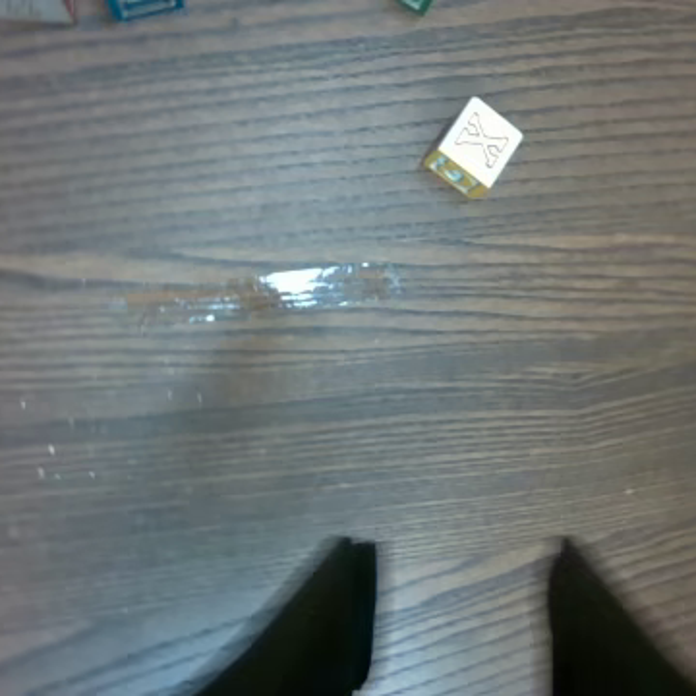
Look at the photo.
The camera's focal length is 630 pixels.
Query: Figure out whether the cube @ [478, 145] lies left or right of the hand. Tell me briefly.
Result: Relative to my fingers, the cube @ [478, 145] is on my right.
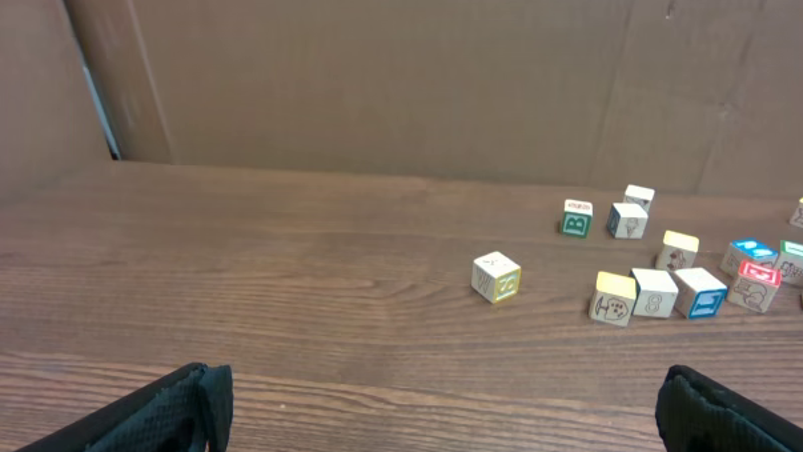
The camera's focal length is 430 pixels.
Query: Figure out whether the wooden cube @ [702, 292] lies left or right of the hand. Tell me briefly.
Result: Relative to my fingers, the wooden cube @ [702, 292] is on my right.
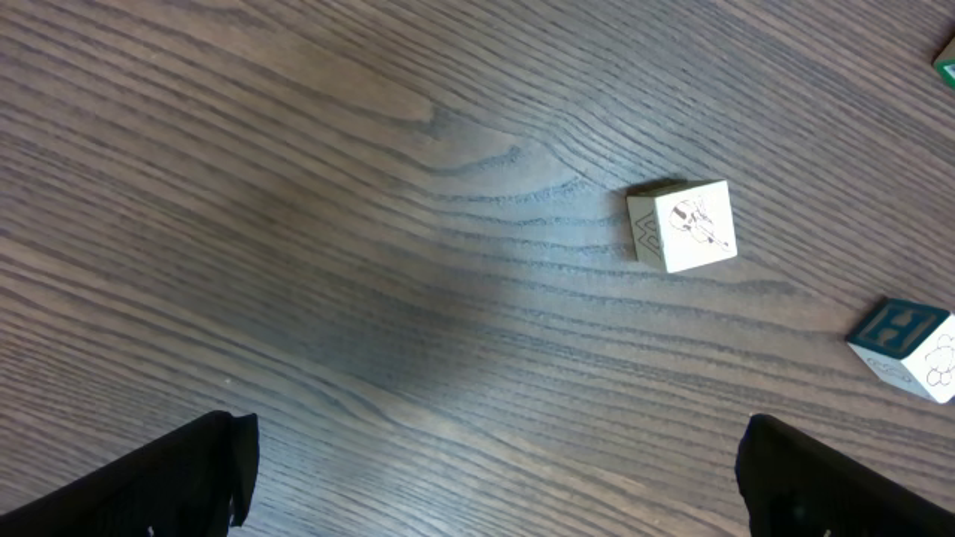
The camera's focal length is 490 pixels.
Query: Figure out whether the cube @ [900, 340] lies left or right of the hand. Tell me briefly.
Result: Relative to my fingers, the cube @ [900, 340] is on my right.
